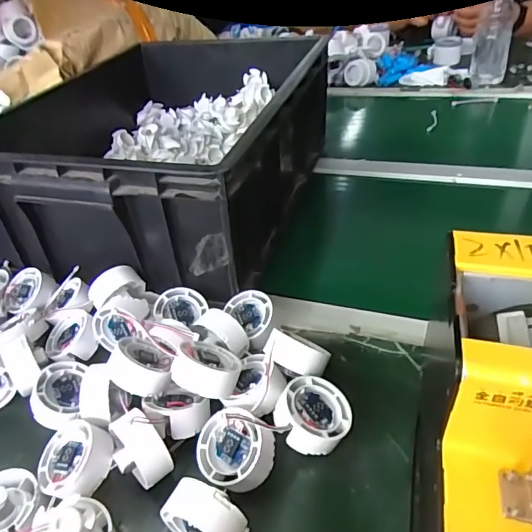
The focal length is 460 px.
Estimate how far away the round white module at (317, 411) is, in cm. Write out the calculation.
Endpoints: (272, 414), (352, 414)
Actual size ≈ 6.1 cm
Size in pixels = 352 - 272 = 80 px
Depth = focal length · actual size / size in pixels = 460 · 6.1 / 80 = 35.1 cm
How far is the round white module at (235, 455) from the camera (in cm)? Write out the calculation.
Endpoints: (235, 407), (235, 492)
Actual size ≈ 6.3 cm
Size in pixels = 492 - 407 = 85 px
Depth = focal length · actual size / size in pixels = 460 · 6.3 / 85 = 34.1 cm
